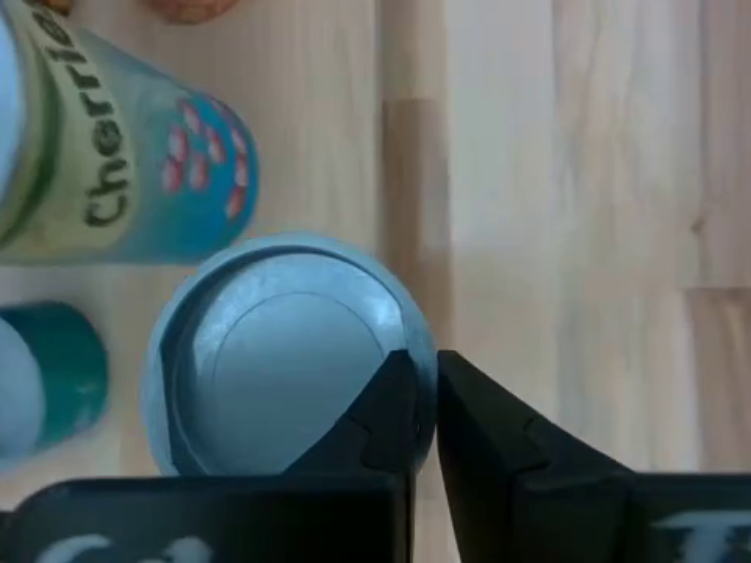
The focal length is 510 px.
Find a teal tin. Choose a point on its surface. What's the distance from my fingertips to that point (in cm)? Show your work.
Where the fingertips would meet: pixel (424, 375), depth ~ 11.0 cm
Teal tin: pixel (8, 362), depth ~ 17.6 cm
Forward = object depth - fingertip depth = 17.6 - 11.0 = 6.6 cm
Right of the fingertips ~ -14.0 cm
Down from the fingertips ~ 0.7 cm
Total distance = sqrt(forward**2 + right**2 + down**2) = sqrt(6.6**2 + (-14.0)**2 + 0.7**2) = 15.5 cm
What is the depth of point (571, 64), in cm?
19.4
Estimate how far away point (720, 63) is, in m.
0.18
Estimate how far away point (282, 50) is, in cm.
17.4
